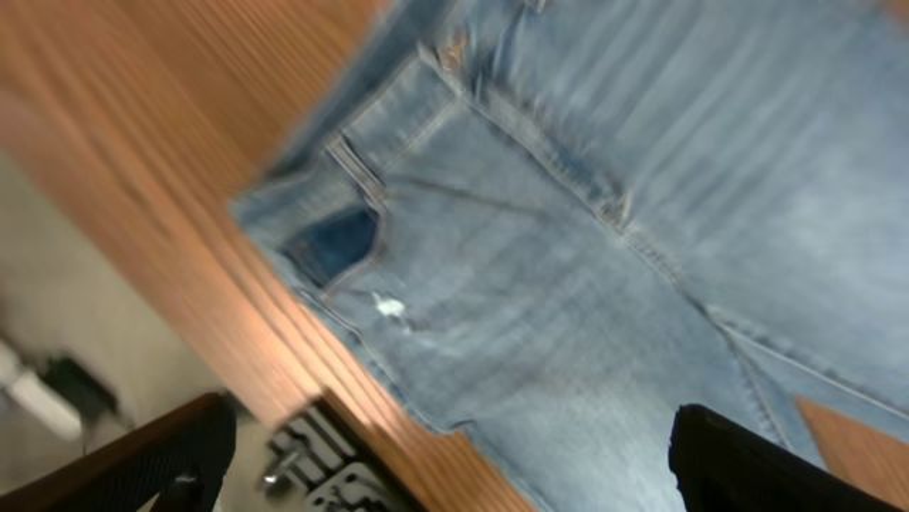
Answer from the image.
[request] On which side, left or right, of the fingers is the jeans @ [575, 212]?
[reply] Right.
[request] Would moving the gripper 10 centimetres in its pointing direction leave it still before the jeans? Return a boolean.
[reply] True
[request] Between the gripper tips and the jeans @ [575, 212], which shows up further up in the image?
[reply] The jeans @ [575, 212].
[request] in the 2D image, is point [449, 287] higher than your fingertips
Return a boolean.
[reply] True.
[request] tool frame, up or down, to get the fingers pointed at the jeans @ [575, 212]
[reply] Down.
